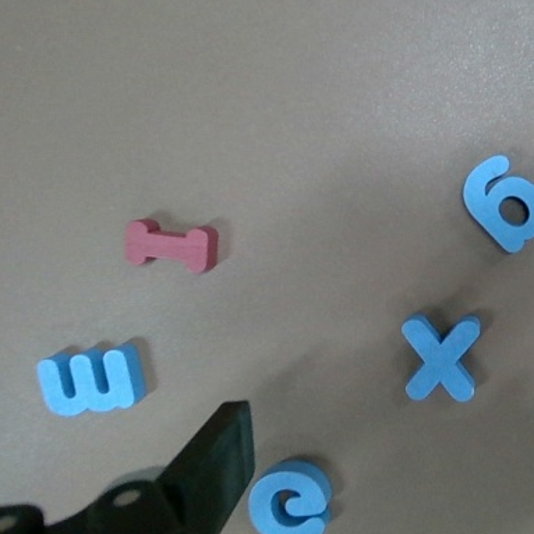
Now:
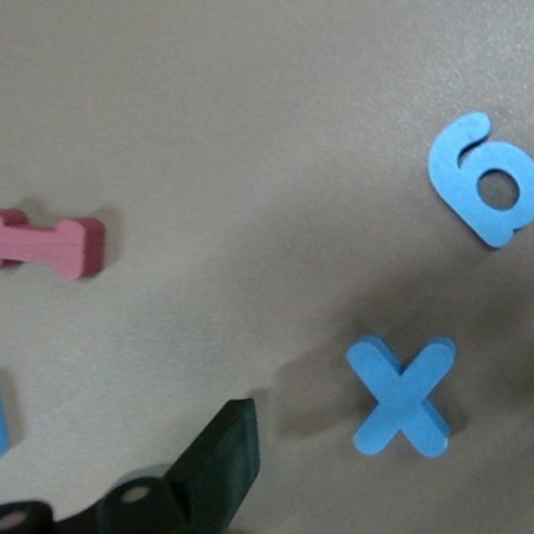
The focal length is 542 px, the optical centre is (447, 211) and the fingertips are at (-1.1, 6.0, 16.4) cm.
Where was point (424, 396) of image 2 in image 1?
[457, 358]
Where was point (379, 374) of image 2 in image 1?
[425, 342]
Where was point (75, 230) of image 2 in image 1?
[201, 236]
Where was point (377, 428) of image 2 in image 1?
[423, 381]
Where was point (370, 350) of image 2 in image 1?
[418, 325]
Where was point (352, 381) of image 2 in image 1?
[405, 347]
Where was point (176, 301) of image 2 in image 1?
[272, 288]
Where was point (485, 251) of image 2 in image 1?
[504, 255]
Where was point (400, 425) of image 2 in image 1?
[440, 379]
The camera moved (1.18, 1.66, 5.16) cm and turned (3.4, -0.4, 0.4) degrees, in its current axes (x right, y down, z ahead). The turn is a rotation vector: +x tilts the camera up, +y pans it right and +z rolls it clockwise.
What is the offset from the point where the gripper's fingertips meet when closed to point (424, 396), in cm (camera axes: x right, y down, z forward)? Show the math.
Same point in image 1: (457, 358)
Lens distortion: small
With the camera's turn undone = (457, 358) rotated by (-3.4, 0.4, -0.4) degrees = (462, 393)
Disparity in x = 462 - 424 = 38 px
Pixels from centre = 462 - 447 = 15 px
Depth = (focal length * move right - pixels from centre * move ahead) / disparity = (542 * 1.18 - 15 * 5.16) / 38 = (639.56 - 77.4) / 38 = 562.16 / 38 = 14.8 cm
Right of the camera = (x - centre x) * depth / focal length = (424 - 447) * 14.8 / 542 = -0.6 cm
Down from the camera = (y - centre y) * depth / focal length = (396 - 211) * 14.8 / 542 = 5.1 cm
Offset = (right, down, depth) - fingertips = (-0.6, 5.1, 14.8) - (-1.1, 6.0, 16.4) = (0.5, -0.9, -1.6) cm
Between the fingers? maybe
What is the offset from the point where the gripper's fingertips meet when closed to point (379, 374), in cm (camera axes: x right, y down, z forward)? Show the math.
Same point in image 1: (425, 342)
Lens distortion: small
With the camera's turn undone = (425, 342) rotated by (-3.4, 0.4, -0.4) degrees = (430, 377)
Disparity in x = 430 - 379 = 51 px
Pixels from centre = 430 - 447 = -17 px
Depth = (focal length * move right - pixels from centre * move ahead) / disparity = (542 * 1.18 - (-17) * 5.16) / 51 = (639.56 - (-87.72)) / 51 = 727.28 / 51 = 14.3 cm
Right of the camera = (x - centre x) * depth / focal length = (379 - 447) * 14.3 / 542 = -1.8 cm
Down from the camera = (y - centre y) * depth / focal length = (374 - 211) * 14.3 / 542 = 4.3 cm
Offset = (right, down, depth) - fingertips = (-1.8, 4.3, 14.3) - (-1.1, 6.0, 16.4) = (-0.7, -1.7, -2.1) cm
Between the fingers? no
